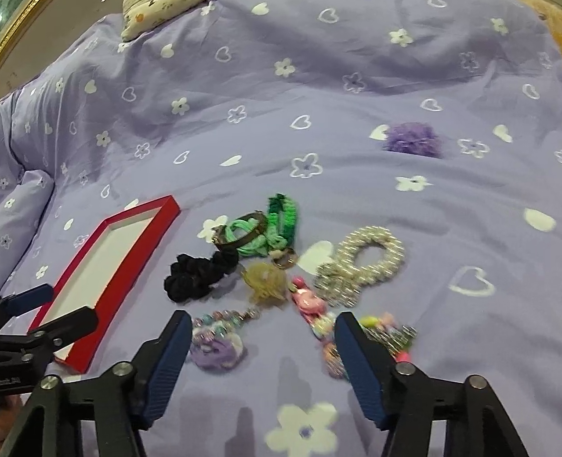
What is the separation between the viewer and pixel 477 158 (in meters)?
0.28

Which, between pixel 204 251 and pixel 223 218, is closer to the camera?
pixel 204 251

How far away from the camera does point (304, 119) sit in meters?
0.46

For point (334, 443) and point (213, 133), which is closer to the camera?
point (334, 443)

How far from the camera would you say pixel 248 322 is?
0.21 metres

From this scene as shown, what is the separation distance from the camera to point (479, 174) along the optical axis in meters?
0.24

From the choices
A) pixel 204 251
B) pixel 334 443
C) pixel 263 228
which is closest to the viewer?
pixel 334 443

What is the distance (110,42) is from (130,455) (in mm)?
823

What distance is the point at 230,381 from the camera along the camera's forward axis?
6.67 inches

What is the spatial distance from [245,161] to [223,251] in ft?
0.69

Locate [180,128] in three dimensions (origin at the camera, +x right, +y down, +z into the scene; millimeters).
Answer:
(-221, -229, 549)

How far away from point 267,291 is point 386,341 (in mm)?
102

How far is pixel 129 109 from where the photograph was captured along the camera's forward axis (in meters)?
0.53

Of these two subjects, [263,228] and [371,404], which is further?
[263,228]

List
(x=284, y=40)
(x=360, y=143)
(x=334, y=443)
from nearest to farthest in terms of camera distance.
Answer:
(x=334, y=443), (x=360, y=143), (x=284, y=40)

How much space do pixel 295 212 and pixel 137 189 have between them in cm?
39.9

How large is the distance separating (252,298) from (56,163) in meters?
0.86

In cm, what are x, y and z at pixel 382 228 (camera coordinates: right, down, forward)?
(9.2, 0.0, 23.2)

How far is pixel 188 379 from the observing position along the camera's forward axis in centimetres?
17.6

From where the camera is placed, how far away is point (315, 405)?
0.462 feet

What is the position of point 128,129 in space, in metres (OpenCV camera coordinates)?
(-0.369, -0.252, 0.557)

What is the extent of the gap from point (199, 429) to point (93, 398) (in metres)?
0.12

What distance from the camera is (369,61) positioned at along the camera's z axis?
41.5 centimetres
